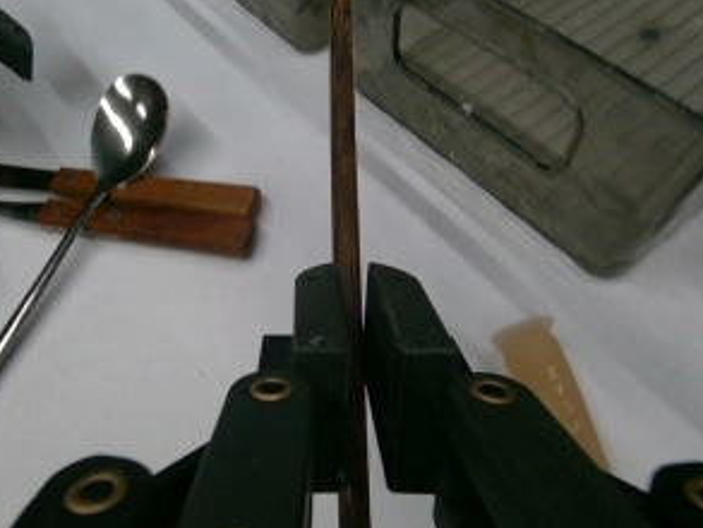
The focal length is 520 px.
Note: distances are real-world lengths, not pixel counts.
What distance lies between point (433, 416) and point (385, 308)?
20 millimetres

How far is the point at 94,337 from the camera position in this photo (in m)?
0.192

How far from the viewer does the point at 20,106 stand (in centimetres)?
26.4

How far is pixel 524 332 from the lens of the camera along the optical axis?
17.5 cm

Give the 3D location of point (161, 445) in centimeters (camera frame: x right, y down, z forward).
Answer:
(-6.4, 6.1, 17.1)

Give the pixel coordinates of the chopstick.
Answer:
(344,159)

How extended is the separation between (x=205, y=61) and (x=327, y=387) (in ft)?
0.824

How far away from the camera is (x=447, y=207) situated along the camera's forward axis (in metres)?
0.218

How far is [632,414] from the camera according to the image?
0.174 m

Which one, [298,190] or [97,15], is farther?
[97,15]

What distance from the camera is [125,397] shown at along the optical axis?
18.0cm

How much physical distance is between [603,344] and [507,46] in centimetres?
10.4

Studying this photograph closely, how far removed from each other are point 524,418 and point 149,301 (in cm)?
16.8

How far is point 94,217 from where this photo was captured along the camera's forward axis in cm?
21.2

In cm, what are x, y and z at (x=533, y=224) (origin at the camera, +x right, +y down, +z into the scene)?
(6.9, -1.5, 20.9)

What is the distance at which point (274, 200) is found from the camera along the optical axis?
224 mm

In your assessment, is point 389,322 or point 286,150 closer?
point 389,322

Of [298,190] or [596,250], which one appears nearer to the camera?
[596,250]

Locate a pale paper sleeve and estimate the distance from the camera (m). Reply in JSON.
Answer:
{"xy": [548, 368], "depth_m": 0.167}
